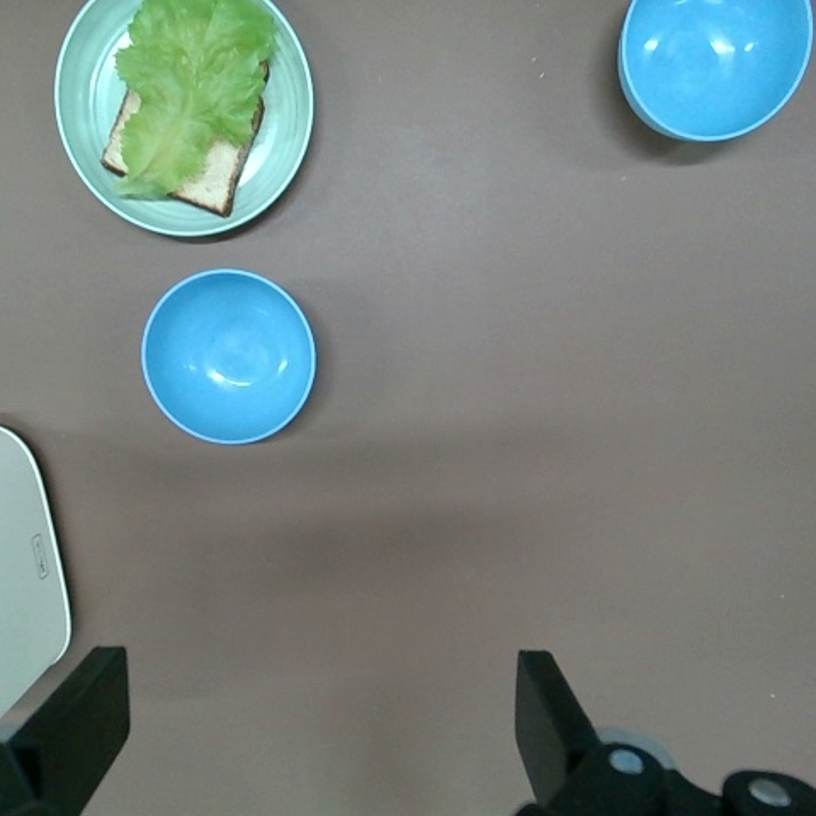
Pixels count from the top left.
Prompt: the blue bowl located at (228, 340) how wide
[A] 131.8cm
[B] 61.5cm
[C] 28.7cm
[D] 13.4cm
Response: [D] 13.4cm

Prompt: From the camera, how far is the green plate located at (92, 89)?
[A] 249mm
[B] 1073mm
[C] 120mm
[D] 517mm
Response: [D] 517mm

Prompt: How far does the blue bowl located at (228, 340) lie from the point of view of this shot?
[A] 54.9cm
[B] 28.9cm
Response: [A] 54.9cm

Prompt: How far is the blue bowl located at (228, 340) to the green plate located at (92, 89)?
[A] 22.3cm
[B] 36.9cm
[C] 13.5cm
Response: [A] 22.3cm

